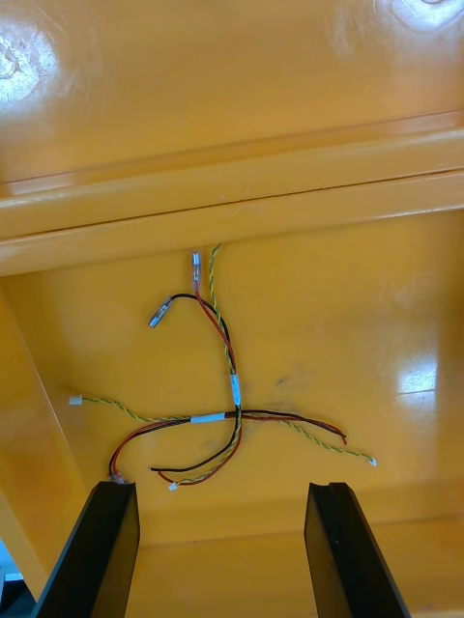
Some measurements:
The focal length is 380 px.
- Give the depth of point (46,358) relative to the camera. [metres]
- 0.249 metres.
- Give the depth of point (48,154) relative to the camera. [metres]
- 0.199 metres.
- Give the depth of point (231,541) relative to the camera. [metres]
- 0.321 metres.
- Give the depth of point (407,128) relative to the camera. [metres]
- 0.187 metres.
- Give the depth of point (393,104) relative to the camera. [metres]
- 0.190 metres.
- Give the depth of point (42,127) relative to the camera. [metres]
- 0.194 metres.
